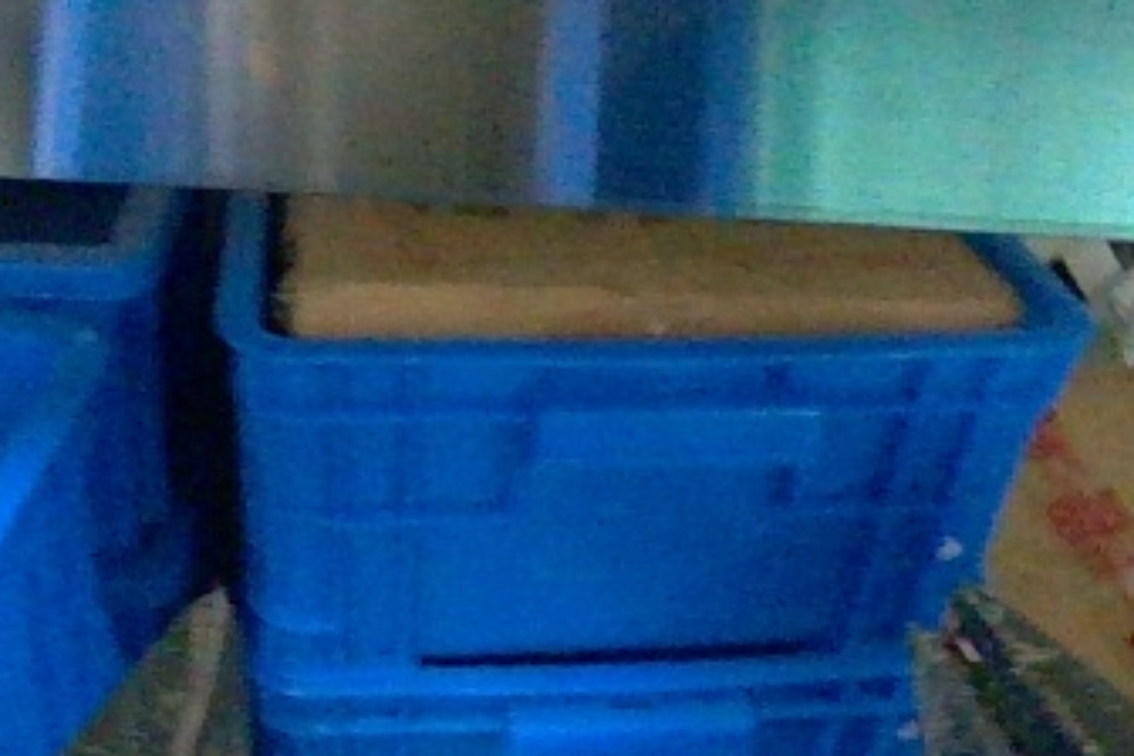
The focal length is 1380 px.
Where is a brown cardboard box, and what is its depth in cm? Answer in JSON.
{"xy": [372, 264], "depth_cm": 52.4}
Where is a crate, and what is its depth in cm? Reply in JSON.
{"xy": [460, 501], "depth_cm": 51.9}
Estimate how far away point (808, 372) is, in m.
0.50
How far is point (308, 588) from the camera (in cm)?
53.6
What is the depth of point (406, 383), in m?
0.49
